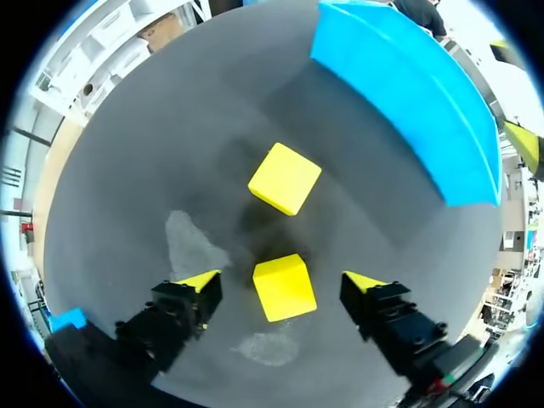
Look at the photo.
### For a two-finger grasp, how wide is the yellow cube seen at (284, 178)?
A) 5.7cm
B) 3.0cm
B) 3.0cm

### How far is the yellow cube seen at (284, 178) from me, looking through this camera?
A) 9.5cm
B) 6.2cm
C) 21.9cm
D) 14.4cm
A) 9.5cm

